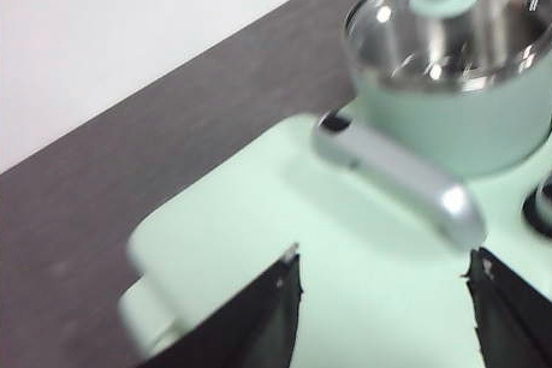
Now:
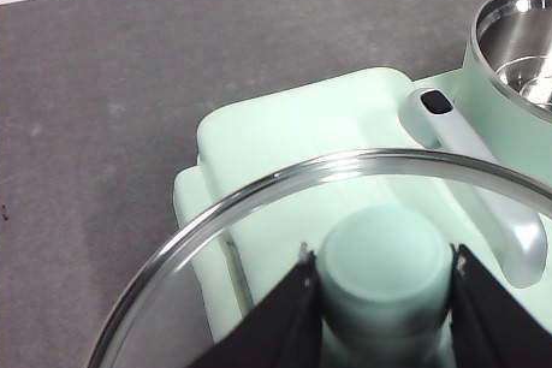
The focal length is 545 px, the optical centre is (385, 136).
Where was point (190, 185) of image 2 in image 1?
[134, 301]
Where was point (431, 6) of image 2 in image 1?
[327, 53]
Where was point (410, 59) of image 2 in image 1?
[324, 104]
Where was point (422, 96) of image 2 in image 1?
[322, 124]
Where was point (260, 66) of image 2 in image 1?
[187, 170]
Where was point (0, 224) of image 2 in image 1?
out of view
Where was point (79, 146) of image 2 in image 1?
[36, 316]
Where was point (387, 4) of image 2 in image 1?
[287, 67]
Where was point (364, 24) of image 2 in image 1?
[272, 93]
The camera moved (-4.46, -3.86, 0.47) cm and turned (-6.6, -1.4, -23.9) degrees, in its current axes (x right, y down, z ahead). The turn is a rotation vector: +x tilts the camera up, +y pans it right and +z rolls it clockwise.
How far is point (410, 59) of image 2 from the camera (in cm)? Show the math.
Match in image 1: (324, 104)
Lens distortion: small
Without the rotation = (324, 104) rotated by (6.6, 1.4, 23.9) degrees = (368, 23)
Disparity in x = 368 - 410 = -42 px
Pixels from centre = 368 - 385 = -17 px
Depth = (focal length * move right - pixels from centre * move ahead) / disparity = (545 * (-4.46) - (-17) * 0.47) / (-42) = (-2430.7 - (-7.99)) / (-42) = -2422.71 / (-42) = 57.7 cm
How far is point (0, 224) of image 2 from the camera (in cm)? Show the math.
Match in image 1: out of view, so can't triangulate
Estimated depth ≈ 40.7 cm
